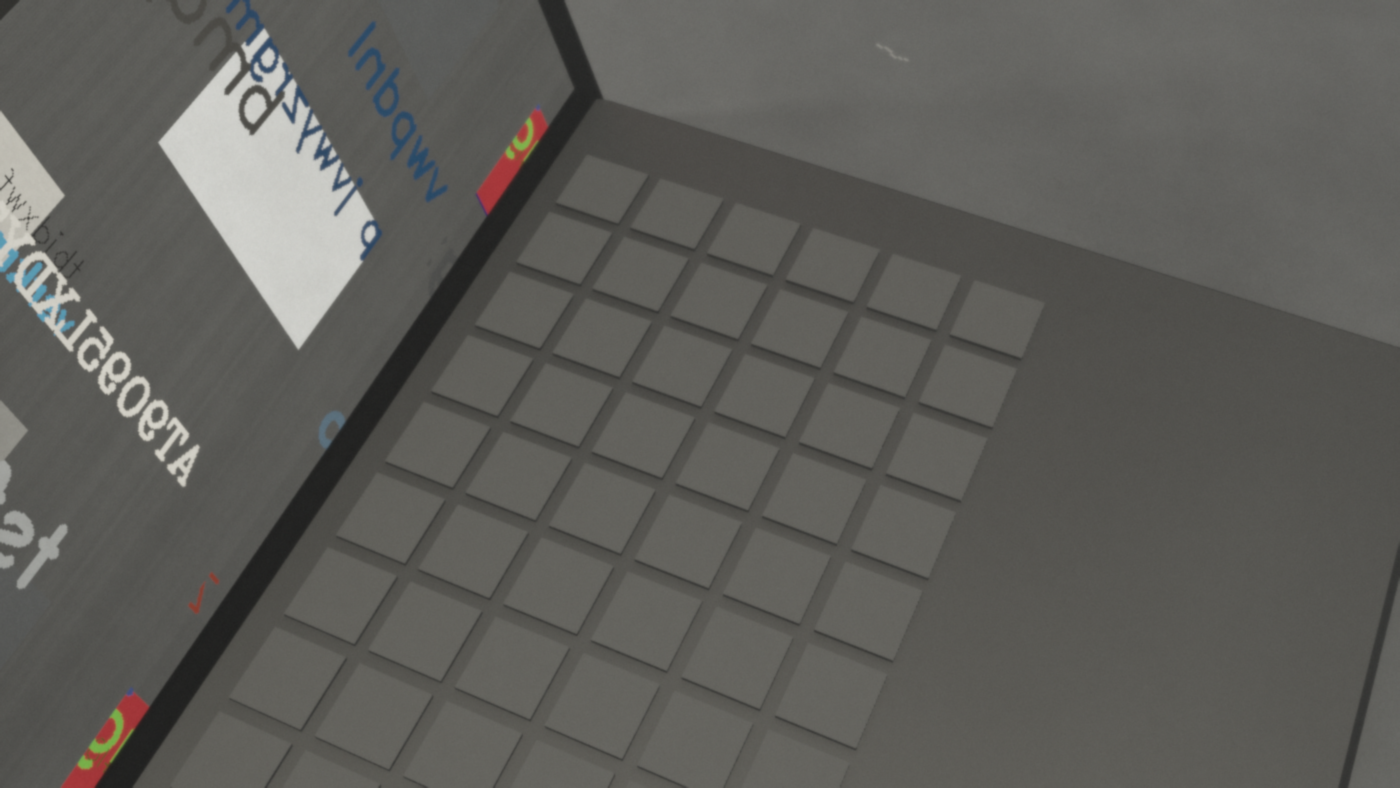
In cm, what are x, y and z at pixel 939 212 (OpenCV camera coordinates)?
(5.4, -4.1, 36.8)

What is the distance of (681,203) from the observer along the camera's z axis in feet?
1.218

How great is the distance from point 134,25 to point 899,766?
18.3 centimetres

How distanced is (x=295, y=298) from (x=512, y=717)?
0.294 feet

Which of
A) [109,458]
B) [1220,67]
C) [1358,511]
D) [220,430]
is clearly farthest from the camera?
[1220,67]

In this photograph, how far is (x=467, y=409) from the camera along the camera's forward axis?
0.342 m

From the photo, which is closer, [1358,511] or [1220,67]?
[1358,511]

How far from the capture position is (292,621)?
1.034 ft

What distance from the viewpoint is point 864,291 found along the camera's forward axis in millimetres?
356

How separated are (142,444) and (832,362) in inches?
5.53

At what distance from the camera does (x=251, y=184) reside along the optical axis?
296 mm

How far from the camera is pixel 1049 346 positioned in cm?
34.6

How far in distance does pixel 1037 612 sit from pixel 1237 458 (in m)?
0.056

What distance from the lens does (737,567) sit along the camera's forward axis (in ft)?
1.042

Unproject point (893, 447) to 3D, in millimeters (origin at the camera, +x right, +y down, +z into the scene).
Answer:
(40, 11, 333)

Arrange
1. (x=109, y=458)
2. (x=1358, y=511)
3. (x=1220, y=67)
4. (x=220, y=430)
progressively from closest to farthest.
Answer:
(x=109, y=458) < (x=220, y=430) < (x=1358, y=511) < (x=1220, y=67)

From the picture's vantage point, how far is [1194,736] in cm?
29.6

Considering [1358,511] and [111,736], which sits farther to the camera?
[1358,511]

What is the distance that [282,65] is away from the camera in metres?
0.298

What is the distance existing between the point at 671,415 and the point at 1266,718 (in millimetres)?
129

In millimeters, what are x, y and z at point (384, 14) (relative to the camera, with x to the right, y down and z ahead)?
(-62, -74, 320)

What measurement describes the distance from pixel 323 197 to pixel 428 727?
10.3 centimetres
